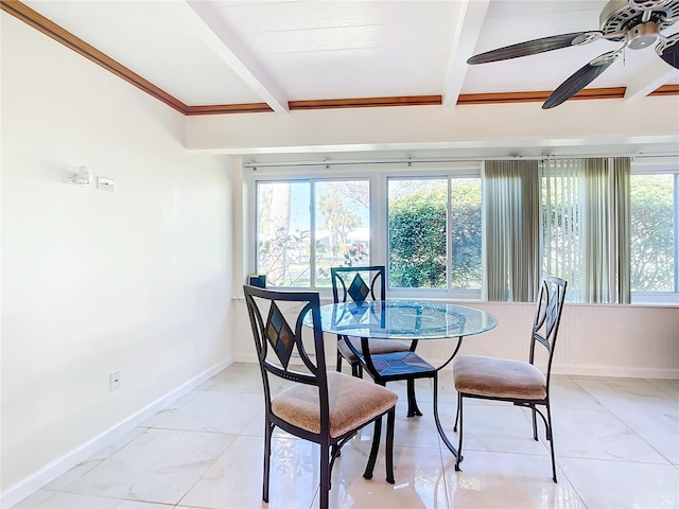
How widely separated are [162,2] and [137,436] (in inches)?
97.0

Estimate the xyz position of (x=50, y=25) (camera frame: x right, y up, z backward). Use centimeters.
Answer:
(-146, 115, -177)

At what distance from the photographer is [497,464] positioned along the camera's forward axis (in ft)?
6.45

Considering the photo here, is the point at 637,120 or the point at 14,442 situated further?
the point at 637,120

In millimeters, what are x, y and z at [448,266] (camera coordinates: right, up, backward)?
(1127, -126, -3650)

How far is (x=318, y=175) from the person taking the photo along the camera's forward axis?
380cm

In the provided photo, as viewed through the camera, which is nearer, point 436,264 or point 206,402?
point 206,402

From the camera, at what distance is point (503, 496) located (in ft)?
5.61

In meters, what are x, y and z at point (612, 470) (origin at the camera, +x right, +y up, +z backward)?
(1.48, -1.17, -1.90)

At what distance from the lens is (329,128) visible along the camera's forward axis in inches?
111

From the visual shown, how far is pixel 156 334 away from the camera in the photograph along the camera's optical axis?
2.59m

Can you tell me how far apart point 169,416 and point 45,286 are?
1277 millimetres

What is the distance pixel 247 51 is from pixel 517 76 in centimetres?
176

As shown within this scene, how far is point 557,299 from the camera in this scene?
2.04 metres

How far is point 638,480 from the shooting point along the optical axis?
5.96 feet

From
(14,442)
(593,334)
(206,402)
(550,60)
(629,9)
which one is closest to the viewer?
(629,9)

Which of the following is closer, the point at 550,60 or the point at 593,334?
the point at 550,60

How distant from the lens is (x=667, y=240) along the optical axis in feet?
11.1

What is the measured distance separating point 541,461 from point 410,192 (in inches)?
101

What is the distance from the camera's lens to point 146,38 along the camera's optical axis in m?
1.94

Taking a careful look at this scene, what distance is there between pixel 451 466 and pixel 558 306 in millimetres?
1073

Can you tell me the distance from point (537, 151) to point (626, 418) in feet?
7.62

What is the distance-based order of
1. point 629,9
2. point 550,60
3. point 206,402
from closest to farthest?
point 629,9
point 550,60
point 206,402
